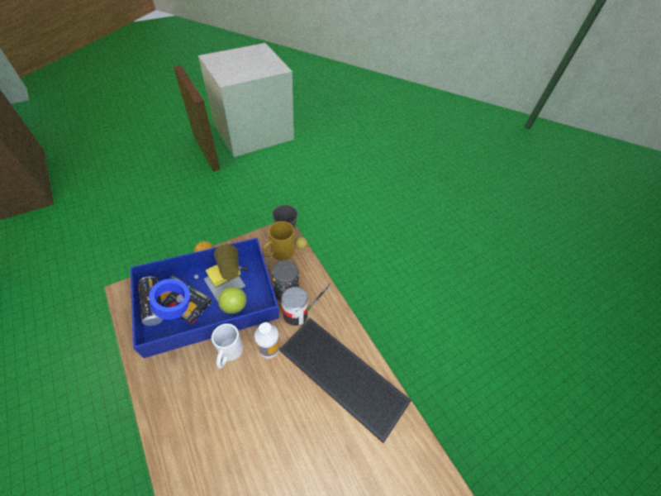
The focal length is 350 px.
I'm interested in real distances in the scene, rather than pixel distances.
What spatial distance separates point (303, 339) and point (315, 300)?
0.132 meters

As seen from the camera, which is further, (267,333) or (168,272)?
(168,272)

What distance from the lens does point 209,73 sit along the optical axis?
2512mm

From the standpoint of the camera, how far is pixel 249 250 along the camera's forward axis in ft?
3.834

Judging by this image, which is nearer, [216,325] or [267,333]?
[267,333]

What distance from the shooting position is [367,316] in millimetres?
2098

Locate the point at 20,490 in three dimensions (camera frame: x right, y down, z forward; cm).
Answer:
(-132.4, 103.5, 151.4)

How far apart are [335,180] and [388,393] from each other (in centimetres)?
205.1

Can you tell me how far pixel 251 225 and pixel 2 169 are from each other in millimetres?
1499

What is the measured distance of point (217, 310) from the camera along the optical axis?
3.476 feet

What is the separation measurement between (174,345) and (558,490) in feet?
5.992

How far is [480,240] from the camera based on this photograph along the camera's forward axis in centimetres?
249.7

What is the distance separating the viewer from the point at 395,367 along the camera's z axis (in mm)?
1927

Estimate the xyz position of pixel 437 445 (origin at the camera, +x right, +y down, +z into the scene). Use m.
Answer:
(0.267, 0.491, 0.884)

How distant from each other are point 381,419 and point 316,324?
305mm

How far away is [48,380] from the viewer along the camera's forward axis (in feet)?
5.840

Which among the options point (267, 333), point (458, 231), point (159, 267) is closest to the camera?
point (267, 333)

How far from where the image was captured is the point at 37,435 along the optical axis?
1638mm

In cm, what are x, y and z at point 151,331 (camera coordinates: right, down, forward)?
(-50.9, 23.6, 100.9)

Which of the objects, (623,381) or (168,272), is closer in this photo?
(168,272)

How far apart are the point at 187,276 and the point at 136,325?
0.213 meters

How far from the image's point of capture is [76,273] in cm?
215.0

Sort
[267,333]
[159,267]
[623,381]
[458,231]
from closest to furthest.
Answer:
1. [267,333]
2. [159,267]
3. [623,381]
4. [458,231]
